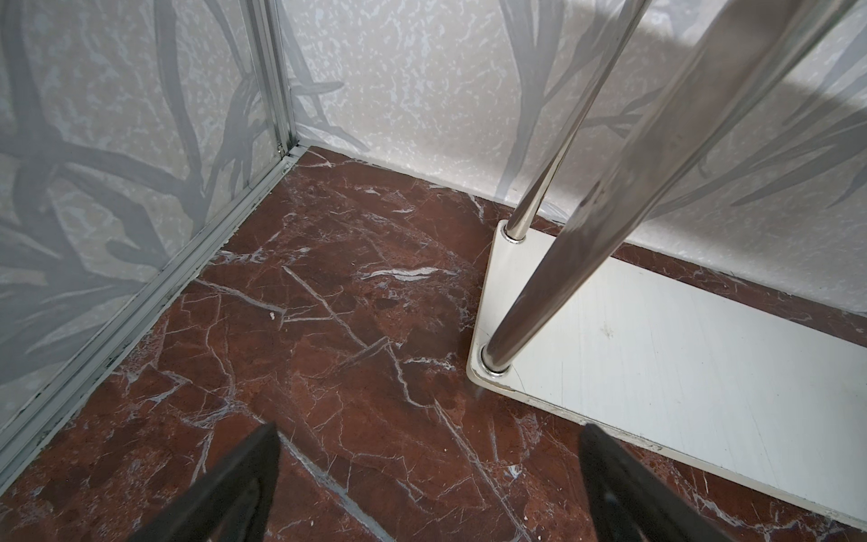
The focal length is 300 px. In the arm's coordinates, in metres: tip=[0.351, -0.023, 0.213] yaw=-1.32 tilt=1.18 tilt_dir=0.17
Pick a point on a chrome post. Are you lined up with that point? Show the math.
Chrome post: at (763, 35)
Spot straight below the gripper: (380, 508)
Error right in the picture ~ 0.072 m
Error up in the picture ~ 0.075 m
Picture right, in the arm's axes = (cos(yaw), sin(yaw)) = (cos(-1.32), sin(-1.32)) = (0.248, -0.969)
Picture up, in the arm's axes = (-sin(yaw), cos(yaw)) = (0.969, 0.248)
Move = error right * picture right + error up * picture up = 0.072 * (0.248, -0.969) + 0.075 * (0.969, 0.248) = (0.091, -0.051) m
Target = tip + move = (0.351, -0.023) + (0.091, -0.051) = (0.442, -0.074) m
Length of the move = sqrt(0.091**2 + (-0.051)**2) = 0.104 m
Lined up (within 0.02 m)? 0.104 >= 0.02, so no
